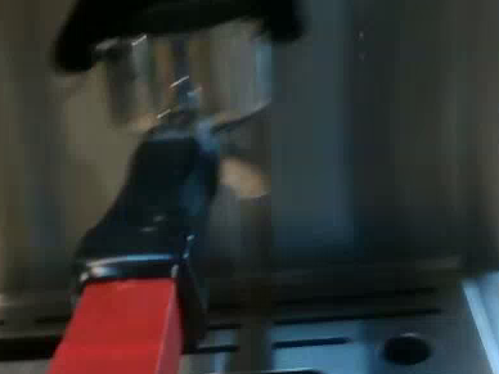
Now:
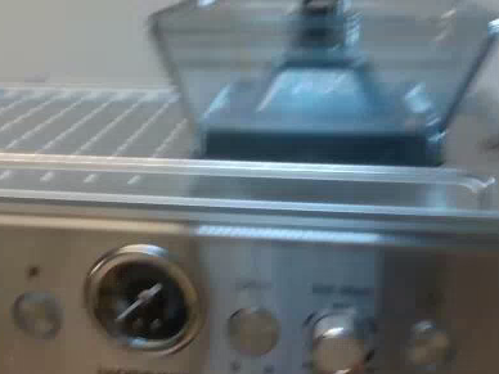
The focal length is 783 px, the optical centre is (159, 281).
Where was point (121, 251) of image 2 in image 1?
out of view
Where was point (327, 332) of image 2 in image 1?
out of view
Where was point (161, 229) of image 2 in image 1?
out of view
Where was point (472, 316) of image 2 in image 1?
out of view
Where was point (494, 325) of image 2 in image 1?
out of view
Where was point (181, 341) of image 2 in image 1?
out of view
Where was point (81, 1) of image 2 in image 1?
out of view
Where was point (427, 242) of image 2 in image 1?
out of view
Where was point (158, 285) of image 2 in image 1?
out of view
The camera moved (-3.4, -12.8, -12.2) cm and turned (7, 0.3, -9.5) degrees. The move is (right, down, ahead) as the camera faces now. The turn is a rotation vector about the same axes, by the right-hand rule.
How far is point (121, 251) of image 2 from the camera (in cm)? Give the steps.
Same point in image 1: out of view, so can't triangulate
Depth by eye ≈ 29.3 cm
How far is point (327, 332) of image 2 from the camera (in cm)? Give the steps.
Same point in image 1: out of view, so can't triangulate
Depth by eye ≈ 28.5 cm
